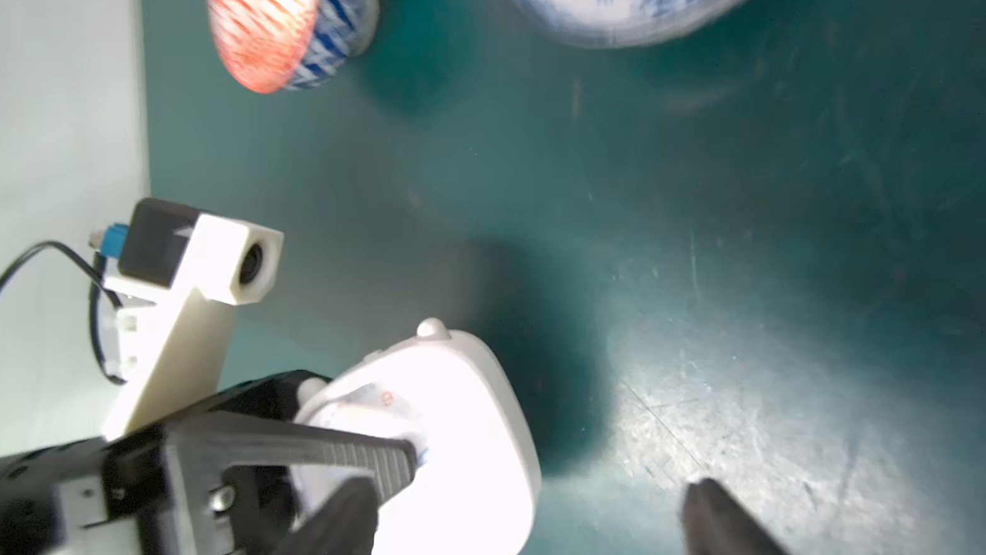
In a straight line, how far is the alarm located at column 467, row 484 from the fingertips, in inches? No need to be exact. roughly 3 inches
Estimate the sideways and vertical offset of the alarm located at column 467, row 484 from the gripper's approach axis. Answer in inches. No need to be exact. left: 1 inch, down: 2 inches
